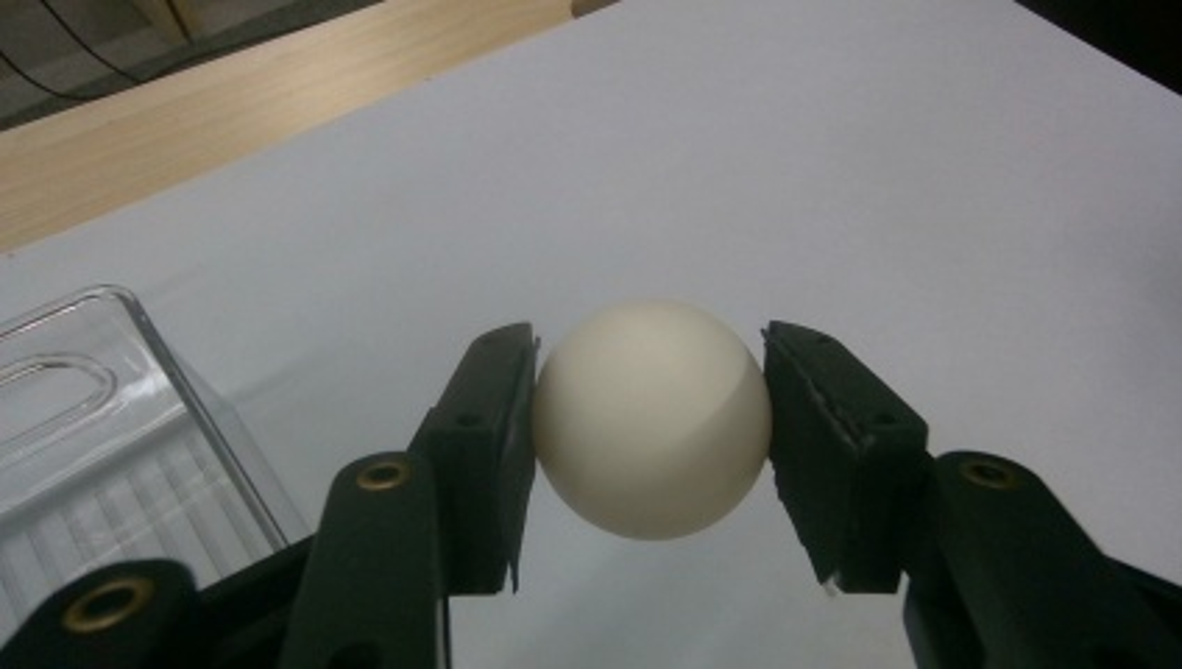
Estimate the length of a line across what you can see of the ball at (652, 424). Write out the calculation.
True size ≈ 3.4 cm
Opposite edges: (652, 302), (652, 539)
Size in the image = 539 - 302 = 237 px
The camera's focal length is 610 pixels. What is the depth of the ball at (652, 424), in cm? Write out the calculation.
Depth = focal length · true size / size in the image = 610 · 3.4 / 237 = 8.8 cm
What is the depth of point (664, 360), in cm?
8.3
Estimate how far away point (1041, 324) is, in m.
0.30
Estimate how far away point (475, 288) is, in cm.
26.9
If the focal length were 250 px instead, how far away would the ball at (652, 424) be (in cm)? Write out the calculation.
Depth = focal length · true size / size in the image = 250 · 3.4 / 237 = 3.6 cm
